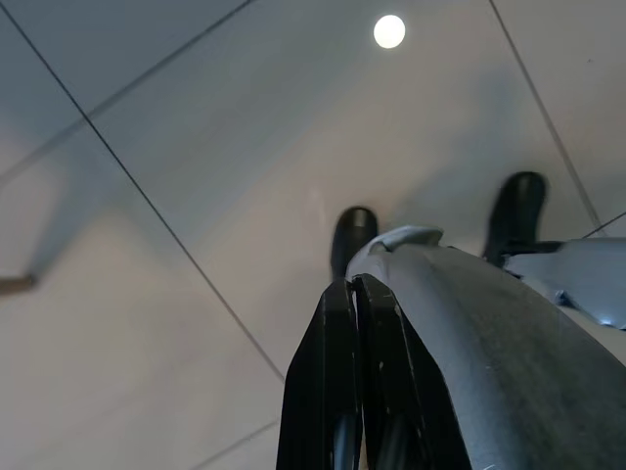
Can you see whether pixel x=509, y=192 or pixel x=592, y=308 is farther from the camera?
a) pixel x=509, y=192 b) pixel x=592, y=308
a

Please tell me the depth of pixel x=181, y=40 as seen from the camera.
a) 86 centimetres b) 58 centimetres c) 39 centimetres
b

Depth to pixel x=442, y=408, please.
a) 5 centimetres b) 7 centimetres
b

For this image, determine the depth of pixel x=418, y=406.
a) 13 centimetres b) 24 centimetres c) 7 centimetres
c

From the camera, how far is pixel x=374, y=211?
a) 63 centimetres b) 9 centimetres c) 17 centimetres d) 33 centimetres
a

